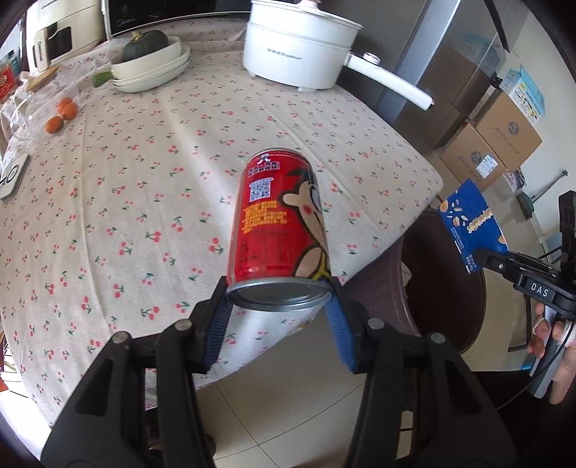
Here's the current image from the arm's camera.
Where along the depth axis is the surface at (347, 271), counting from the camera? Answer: About 20.1 centimetres
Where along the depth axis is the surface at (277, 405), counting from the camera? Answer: About 37.5 centimetres
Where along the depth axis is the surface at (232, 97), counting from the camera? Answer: About 32.5 centimetres
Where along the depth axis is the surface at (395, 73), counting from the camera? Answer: About 40.2 centimetres
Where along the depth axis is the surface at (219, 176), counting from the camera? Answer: About 22.9 centimetres
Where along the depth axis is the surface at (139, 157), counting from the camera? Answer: About 23.8 centimetres
